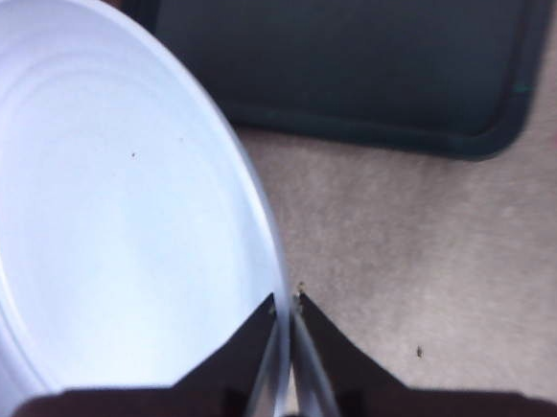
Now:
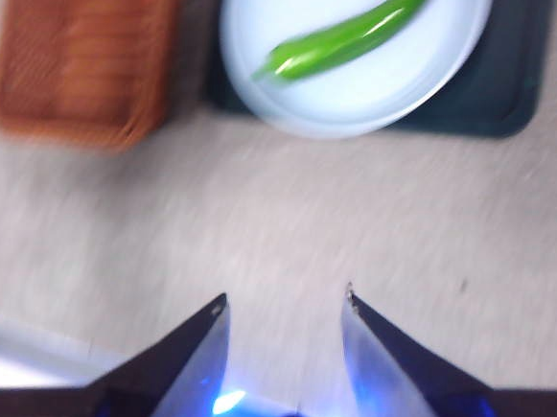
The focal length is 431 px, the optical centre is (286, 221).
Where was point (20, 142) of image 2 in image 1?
out of view
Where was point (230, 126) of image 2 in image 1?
hidden
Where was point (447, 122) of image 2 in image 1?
[409, 133]
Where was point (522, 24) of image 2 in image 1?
[513, 9]
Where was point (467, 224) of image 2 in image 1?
[428, 269]
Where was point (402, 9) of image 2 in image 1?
out of view
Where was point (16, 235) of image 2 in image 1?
out of view
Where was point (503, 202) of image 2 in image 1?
[476, 244]
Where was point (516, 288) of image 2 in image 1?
[485, 358]
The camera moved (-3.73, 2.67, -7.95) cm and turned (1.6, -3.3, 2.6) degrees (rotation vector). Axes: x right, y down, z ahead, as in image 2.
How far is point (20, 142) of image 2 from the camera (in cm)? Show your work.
Match in image 1: out of view, so can't triangulate
Depth by eye: about 48.3 cm
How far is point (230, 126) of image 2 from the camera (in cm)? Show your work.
Match in image 1: hidden, so can't triangulate
Depth by eye: about 38.7 cm
